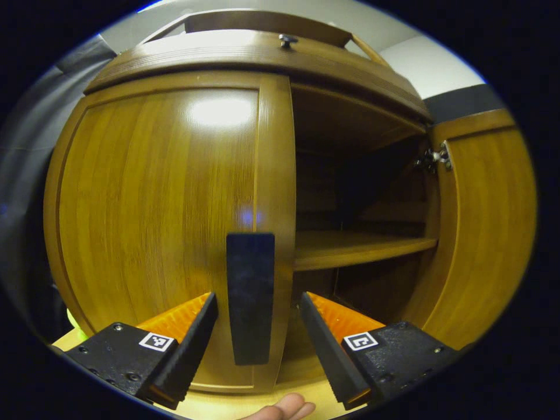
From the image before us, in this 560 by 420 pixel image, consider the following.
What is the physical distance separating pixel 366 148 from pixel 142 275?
0.45 meters

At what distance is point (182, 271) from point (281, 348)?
12.7cm

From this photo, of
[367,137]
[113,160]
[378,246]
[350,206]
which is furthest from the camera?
[350,206]

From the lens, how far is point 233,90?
13.5 cm

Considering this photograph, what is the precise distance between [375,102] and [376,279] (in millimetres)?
414

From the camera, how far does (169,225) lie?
121 mm

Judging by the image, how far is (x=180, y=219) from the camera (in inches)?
4.86

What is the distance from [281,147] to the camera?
0.14 m

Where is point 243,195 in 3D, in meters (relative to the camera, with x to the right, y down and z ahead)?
(-0.027, -0.013, 0.137)

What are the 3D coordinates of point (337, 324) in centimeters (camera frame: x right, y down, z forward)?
(3.5, 7.3, 8.4)

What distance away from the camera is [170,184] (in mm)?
122

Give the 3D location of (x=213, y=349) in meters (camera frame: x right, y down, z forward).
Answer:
(-0.059, 0.155, 0.124)

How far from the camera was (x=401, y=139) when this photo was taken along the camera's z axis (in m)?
0.28

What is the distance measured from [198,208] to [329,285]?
59.1cm

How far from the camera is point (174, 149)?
0.12 metres

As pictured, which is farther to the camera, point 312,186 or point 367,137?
point 312,186

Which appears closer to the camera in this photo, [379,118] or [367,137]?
[379,118]

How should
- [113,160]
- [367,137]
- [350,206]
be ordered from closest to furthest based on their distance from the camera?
[113,160]
[367,137]
[350,206]

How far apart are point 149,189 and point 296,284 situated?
0.55 metres

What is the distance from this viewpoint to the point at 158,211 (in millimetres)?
119

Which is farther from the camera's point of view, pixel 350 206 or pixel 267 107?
pixel 350 206

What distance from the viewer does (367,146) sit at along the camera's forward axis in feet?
1.16

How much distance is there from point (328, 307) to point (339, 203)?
1.481 ft
